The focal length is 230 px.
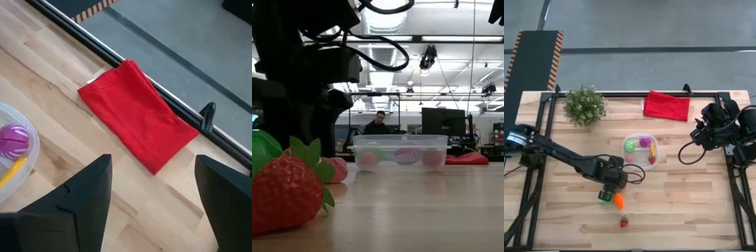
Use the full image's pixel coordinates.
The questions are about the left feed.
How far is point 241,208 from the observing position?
0.068m

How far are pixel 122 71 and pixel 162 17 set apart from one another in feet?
6.325

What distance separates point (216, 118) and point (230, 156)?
1315 millimetres

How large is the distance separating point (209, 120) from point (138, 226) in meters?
0.250

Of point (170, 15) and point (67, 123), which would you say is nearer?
point (67, 123)

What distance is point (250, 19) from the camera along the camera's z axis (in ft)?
7.720

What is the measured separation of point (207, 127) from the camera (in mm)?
460

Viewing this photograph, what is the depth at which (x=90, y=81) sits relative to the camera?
1.602 ft

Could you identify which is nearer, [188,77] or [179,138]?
[179,138]

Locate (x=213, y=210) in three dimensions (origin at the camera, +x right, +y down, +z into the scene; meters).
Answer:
(0.034, 0.033, 0.086)

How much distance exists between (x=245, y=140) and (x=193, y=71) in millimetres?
688

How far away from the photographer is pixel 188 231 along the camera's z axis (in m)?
0.380

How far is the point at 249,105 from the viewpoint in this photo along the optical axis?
1.810 m

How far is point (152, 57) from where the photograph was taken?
186.7 centimetres

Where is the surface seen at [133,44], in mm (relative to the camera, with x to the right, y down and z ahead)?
(68, -678, 1897)

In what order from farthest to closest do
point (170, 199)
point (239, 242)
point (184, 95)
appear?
point (184, 95), point (170, 199), point (239, 242)

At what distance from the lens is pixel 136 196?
1.289 feet
